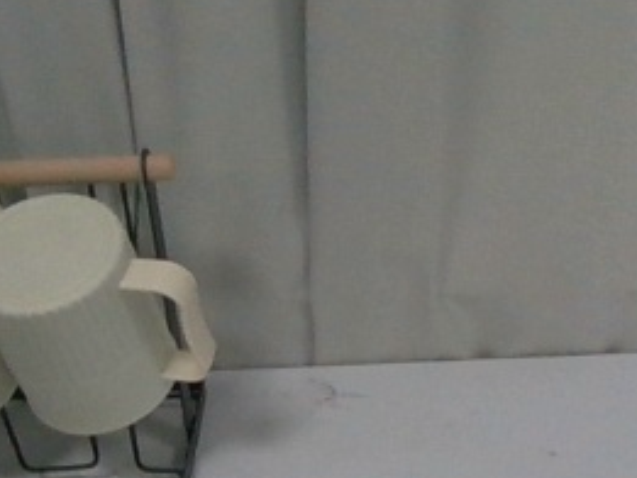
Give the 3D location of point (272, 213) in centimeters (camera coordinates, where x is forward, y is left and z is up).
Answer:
(57.9, 2.6, 1.4)

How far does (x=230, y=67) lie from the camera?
0.535m

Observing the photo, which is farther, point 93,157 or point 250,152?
point 250,152

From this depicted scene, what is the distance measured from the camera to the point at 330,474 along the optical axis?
53.6 cm

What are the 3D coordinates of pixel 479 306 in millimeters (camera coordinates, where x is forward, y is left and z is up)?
(617, -103, -43)

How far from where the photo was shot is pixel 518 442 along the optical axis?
1.818 ft

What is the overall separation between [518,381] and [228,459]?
194 millimetres

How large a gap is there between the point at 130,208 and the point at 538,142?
228 millimetres

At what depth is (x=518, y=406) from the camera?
59.0 centimetres

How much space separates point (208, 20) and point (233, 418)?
0.232 meters

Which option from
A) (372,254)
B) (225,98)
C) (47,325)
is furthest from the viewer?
(372,254)

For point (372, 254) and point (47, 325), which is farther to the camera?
point (372, 254)

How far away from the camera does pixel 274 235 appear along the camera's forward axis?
587mm

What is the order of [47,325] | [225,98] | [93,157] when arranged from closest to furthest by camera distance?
1. [47,325]
2. [93,157]
3. [225,98]

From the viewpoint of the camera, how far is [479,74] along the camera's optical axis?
53.5cm

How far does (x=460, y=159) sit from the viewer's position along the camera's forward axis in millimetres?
561

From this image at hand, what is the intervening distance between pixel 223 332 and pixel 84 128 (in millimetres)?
158

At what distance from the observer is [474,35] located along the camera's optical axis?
525 millimetres

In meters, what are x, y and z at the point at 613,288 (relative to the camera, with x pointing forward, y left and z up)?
(0.609, -0.188, -0.032)

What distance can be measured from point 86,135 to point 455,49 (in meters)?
0.205

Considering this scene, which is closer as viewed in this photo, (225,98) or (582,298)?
(225,98)

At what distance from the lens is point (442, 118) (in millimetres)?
544

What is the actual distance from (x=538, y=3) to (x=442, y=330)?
0.702ft
